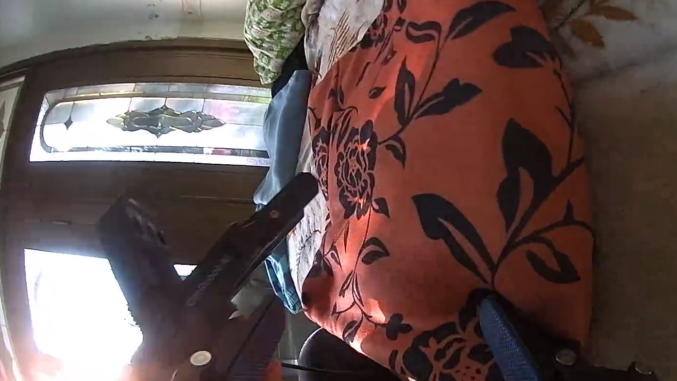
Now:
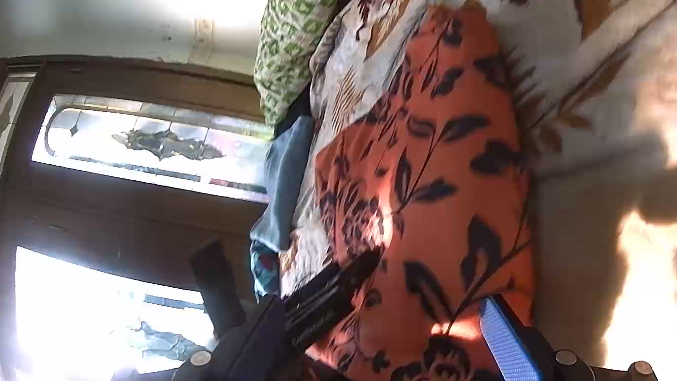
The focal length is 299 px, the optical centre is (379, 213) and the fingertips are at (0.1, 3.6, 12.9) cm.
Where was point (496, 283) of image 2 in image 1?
[549, 215]
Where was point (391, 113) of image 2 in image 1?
[387, 30]
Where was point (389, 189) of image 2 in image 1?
[387, 108]
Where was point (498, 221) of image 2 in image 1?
[542, 128]
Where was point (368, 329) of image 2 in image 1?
[374, 289]
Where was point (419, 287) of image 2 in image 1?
[441, 228]
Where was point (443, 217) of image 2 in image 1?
[464, 130]
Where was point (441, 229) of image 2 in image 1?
[462, 146]
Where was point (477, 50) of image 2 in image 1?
out of view
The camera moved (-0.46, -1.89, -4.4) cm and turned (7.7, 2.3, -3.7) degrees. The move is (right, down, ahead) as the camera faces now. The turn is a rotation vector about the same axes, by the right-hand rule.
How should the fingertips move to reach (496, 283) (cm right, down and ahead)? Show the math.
In image 1: (549, 215)
Lens distortion: too large to triangulate
Depth by eye ≈ 13.1 cm
Right of the camera ≈ 5.5 cm
Down from the camera ≈ 3.3 cm
From the fingertips = (right, down, depth) - fingertips = (5.5, 3.3, 13.1) - (0.1, 3.6, 12.9) = (5.4, -0.3, 0.2) cm
Between the fingers? no
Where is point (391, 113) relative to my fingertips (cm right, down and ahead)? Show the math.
In image 1: (387, 30)
Lens distortion: too large to triangulate
Depth by eye ≈ 23.1 cm
Right of the camera ≈ 0.9 cm
Down from the camera ≈ -8.0 cm
From the fingertips = (right, down, depth) - fingertips = (0.9, -8.0, 23.1) - (0.1, 3.6, 12.9) = (0.8, -11.6, 10.2) cm
Between the fingers? no
